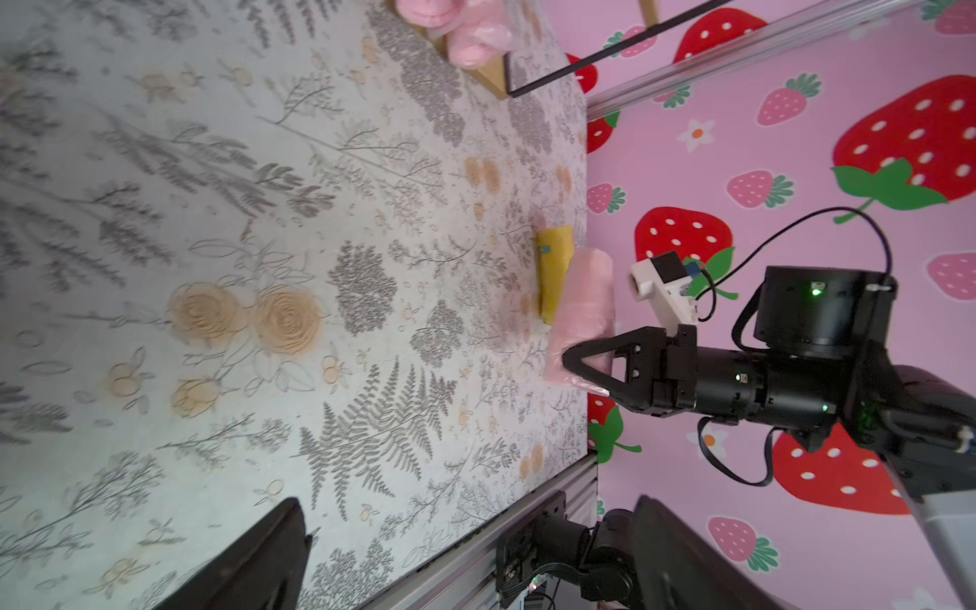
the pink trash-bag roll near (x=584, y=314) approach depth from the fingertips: 24.2 cm
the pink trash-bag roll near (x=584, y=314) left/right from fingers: 10.9 cm to the right
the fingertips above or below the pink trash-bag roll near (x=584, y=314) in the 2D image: below
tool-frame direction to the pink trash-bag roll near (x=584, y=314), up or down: down
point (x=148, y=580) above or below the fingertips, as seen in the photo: below
